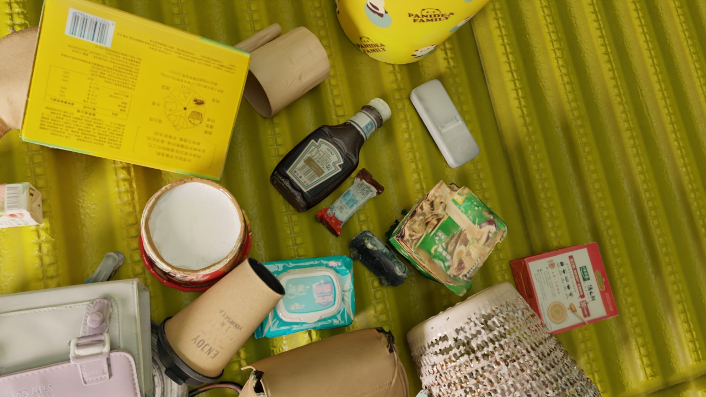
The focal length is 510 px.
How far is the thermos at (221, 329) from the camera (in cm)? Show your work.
Opposite edges: (164, 371), (282, 284)
Physical size across the view ≈ 16.7 cm
Size in pixels = √((282 - 164)² + (371 - 284)²) = 147 px
Depth = focal length · physical size / size in pixels = 510 · 16.7 / 147 = 57.9 cm
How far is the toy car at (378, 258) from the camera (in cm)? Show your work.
Opposite edges: (353, 237), (403, 282)
Physical size across the view ≈ 9.1 cm
Size in pixels = √((403 - 353)² + (282 - 237)²) = 67 px
Depth = focal length · physical size / size in pixels = 510 · 9.1 / 67 = 69.3 cm
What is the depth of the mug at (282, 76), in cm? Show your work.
Opposite edges: (243, 95), (320, 42)
Physical size across the view ≈ 12.7 cm
Size in pixels = √((320 - 243)² + (95 - 42)²) = 93 px
Depth = focal length · physical size / size in pixels = 510 · 12.7 / 93 = 69.6 cm
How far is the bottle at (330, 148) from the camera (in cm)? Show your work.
Opposite edges: (282, 196), (386, 102)
Physical size across the view ≈ 19.3 cm
Size in pixels = √((386 - 282)² + (196 - 102)²) = 140 px
Depth = focal length · physical size / size in pixels = 510 · 19.3 / 140 = 70.3 cm
